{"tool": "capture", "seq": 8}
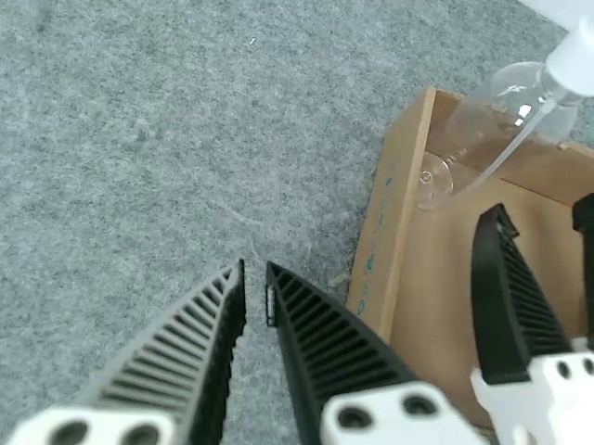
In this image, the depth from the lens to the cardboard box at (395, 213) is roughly 20.0 cm.
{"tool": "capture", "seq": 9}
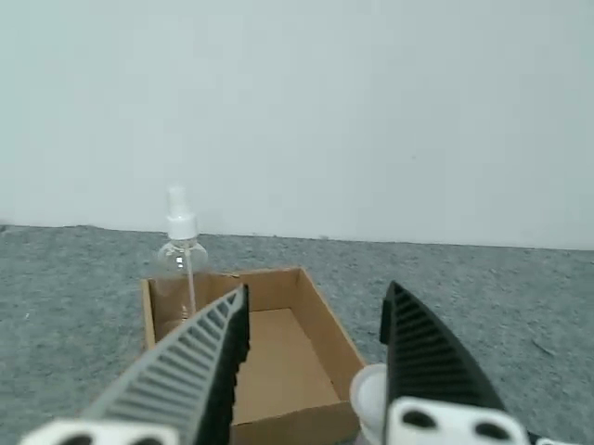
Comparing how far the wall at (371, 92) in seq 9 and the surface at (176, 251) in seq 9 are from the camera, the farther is the wall at (371, 92) in seq 9.
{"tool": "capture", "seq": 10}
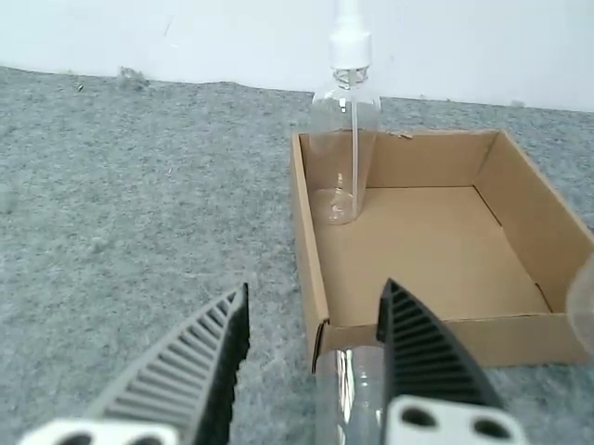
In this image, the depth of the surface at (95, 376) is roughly 19.7 cm.
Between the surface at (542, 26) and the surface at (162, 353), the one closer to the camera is the surface at (162, 353).
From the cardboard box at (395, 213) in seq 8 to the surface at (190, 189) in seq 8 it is 11.5 cm.
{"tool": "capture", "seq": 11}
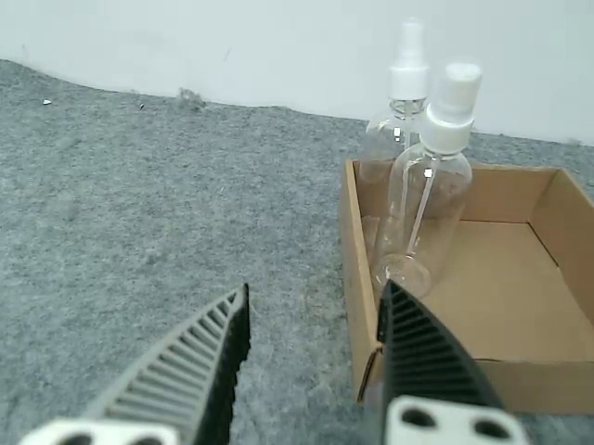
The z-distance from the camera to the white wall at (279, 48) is 48.6 cm.
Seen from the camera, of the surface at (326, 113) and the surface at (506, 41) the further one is the surface at (326, 113).
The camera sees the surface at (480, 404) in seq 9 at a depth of 7.5 cm.
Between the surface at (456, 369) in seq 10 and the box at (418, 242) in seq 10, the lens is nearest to the surface at (456, 369) in seq 10.
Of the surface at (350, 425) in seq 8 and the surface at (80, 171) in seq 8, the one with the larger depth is the surface at (80, 171) in seq 8.
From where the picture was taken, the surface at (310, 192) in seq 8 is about 25.3 cm away.
